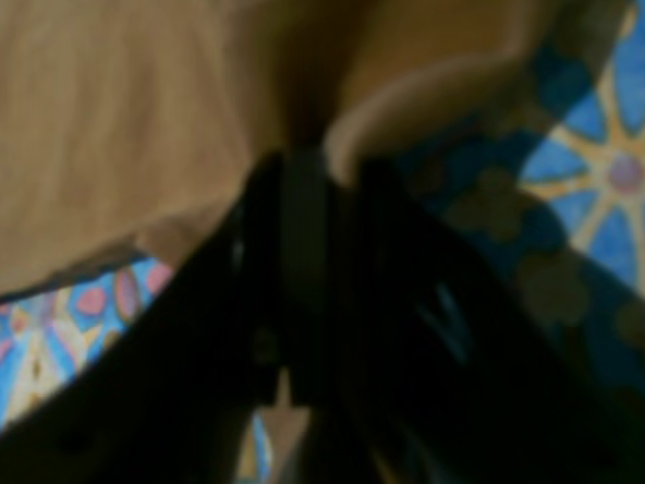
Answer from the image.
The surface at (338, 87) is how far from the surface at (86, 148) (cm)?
~8.2 cm

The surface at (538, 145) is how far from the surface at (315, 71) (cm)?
~4.2 cm

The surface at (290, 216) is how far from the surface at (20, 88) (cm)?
~12.0 cm

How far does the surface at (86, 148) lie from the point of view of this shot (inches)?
~6.2 in

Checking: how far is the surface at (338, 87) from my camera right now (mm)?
~106 mm

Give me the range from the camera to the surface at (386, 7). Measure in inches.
~3.9 in

